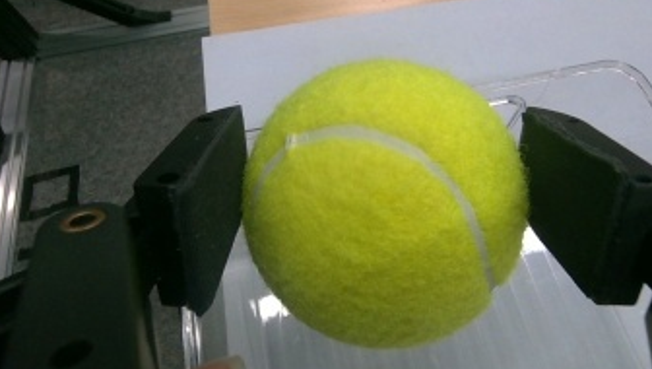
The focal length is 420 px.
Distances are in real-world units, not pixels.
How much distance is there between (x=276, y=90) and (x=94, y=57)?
1.140m

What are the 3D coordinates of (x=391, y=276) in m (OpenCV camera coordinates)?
(0.011, 0.016, 0.073)

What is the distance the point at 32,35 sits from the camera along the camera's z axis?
3.799 ft

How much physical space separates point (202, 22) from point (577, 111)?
1169 mm

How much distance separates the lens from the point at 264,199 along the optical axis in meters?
0.080

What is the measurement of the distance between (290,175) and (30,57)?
4.502 feet

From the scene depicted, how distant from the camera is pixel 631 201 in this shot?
0.229 feet

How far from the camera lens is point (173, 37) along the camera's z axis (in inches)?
46.93

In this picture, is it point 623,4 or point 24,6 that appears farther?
point 24,6

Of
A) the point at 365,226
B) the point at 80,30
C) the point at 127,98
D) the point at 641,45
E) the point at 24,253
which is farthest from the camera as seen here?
the point at 80,30

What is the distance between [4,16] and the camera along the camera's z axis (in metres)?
1.075

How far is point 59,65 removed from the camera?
1.158 m

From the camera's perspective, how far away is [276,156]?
79 millimetres

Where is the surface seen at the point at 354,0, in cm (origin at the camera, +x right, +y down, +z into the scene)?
(2.0, -13.2, 29.8)

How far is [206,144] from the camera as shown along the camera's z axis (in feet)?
0.288

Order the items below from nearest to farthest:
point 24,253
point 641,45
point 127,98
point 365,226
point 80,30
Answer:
point 365,226 → point 641,45 → point 24,253 → point 127,98 → point 80,30

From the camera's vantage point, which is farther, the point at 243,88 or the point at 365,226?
the point at 243,88

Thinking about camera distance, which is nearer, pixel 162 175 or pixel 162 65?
pixel 162 175

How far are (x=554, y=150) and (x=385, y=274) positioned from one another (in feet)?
0.158

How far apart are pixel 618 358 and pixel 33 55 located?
4.612 ft

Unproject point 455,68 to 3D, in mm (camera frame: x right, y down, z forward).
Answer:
(75, -67, 239)

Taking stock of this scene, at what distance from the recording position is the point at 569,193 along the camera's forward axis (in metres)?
0.084

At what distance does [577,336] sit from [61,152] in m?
1.137
